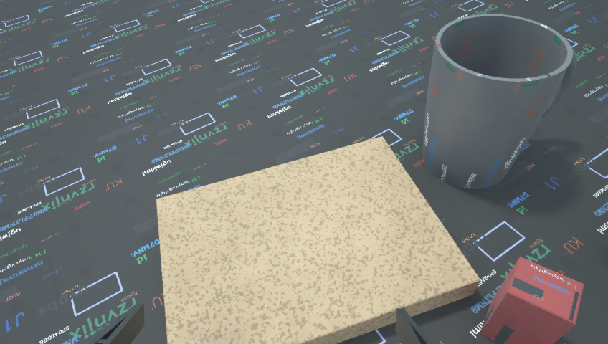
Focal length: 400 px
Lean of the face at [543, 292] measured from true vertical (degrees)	90°
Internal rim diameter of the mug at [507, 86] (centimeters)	9.1 centimeters
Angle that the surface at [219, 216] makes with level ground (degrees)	0°
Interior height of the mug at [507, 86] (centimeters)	12.4 centimeters
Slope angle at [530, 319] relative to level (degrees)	90°
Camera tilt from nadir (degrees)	42°
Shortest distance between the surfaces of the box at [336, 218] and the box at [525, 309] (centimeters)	1.3 centimeters
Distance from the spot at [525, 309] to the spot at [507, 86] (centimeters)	14.9 centimeters
